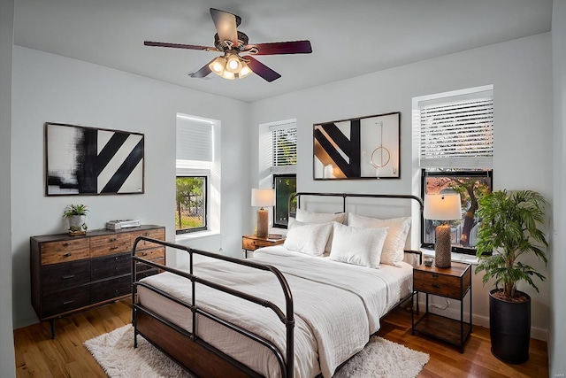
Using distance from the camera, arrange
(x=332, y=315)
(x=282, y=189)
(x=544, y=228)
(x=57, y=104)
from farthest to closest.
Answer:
(x=282, y=189) > (x=57, y=104) > (x=544, y=228) > (x=332, y=315)

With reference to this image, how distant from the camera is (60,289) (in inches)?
120

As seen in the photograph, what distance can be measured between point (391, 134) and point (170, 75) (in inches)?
110

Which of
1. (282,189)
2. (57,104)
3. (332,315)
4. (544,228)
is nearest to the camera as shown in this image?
(332,315)

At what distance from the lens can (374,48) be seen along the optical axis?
10.5 feet

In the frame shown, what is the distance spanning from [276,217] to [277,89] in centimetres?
202

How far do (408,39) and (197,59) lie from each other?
2148 millimetres

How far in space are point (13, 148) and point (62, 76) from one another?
0.90m

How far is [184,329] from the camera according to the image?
226 cm

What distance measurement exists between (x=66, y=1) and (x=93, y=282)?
8.33ft

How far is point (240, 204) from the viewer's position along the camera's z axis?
5.29 meters

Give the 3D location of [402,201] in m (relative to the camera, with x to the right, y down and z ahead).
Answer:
(1.38, 0.14, 3.70)

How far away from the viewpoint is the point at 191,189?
4.81 m

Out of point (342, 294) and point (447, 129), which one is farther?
point (447, 129)

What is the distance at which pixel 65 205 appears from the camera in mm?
3451

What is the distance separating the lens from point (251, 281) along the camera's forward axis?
101 inches

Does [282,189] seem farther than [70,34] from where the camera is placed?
Yes

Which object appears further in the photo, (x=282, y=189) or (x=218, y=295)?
(x=282, y=189)

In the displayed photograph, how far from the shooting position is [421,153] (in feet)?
12.2

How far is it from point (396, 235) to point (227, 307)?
206cm

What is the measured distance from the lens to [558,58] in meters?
2.05

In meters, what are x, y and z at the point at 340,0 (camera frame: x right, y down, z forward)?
(0.42, -1.37, 2.34)

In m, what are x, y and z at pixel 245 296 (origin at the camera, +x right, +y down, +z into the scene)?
(-0.21, 0.60, 1.80)
